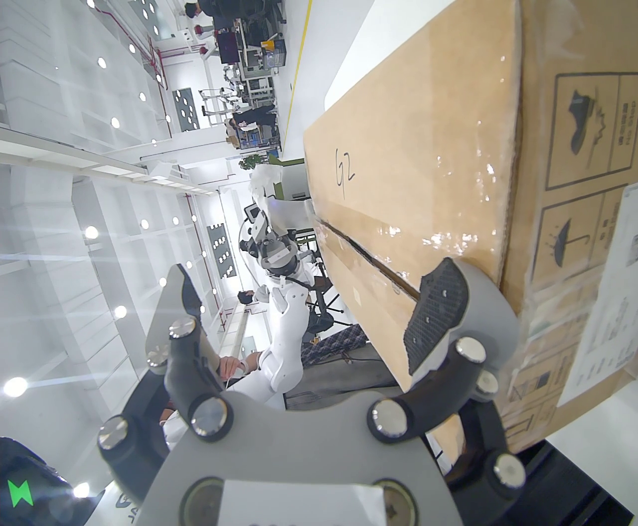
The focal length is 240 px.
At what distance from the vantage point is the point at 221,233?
654.2cm

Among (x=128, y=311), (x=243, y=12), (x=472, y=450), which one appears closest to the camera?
(x=472, y=450)

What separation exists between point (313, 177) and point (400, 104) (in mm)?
211

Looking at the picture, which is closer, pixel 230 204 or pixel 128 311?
pixel 128 311

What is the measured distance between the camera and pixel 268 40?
333.3 centimetres

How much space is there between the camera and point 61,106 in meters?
3.363

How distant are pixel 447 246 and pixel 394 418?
0.224 ft

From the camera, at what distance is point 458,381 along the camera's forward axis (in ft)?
0.197

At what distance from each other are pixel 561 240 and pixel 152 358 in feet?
0.445

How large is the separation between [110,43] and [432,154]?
7.022 m

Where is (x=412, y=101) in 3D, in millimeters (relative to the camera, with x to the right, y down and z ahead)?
(42, -61, 90)

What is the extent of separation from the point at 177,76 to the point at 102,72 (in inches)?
71.91

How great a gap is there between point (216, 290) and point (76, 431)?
13.098ft

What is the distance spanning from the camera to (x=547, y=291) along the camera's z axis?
0.072 metres

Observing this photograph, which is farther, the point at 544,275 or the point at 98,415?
the point at 98,415

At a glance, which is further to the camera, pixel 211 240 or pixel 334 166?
pixel 211 240

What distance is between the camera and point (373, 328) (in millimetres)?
231

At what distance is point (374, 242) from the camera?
170 mm

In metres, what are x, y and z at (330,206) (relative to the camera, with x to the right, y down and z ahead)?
(0.024, -0.053, 0.259)

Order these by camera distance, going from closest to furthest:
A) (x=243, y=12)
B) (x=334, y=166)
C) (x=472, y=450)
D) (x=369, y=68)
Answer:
1. (x=472, y=450)
2. (x=334, y=166)
3. (x=369, y=68)
4. (x=243, y=12)

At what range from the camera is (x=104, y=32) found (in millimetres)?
4040

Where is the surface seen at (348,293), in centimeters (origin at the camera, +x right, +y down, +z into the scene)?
(4.9, 4.5, 28.9)

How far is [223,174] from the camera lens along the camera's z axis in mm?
6280
